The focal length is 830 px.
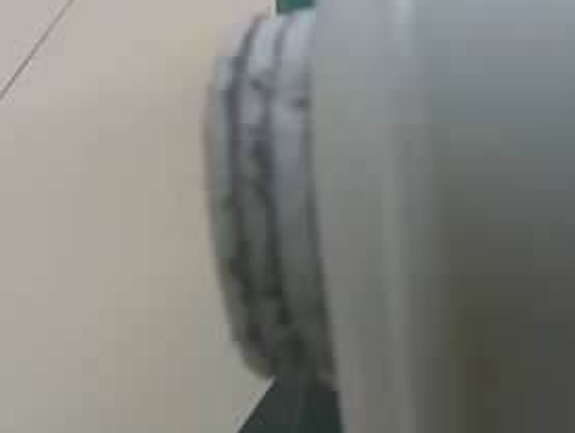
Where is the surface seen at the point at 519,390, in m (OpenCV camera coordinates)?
(0.015, 0.011, 0.053)

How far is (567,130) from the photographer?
0.049 metres

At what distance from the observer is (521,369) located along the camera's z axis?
52 mm

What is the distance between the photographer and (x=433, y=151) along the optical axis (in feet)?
0.166

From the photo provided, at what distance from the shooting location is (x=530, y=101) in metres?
0.050

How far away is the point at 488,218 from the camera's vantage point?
0.050m

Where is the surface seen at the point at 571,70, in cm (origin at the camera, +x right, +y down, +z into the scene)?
(1.8, -0.9, 5.0)

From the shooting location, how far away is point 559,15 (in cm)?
5.1

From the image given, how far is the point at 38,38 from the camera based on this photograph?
0.526m

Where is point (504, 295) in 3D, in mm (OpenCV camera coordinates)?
(14, 5, 51)

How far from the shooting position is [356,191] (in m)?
0.053

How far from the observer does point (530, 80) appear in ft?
0.165
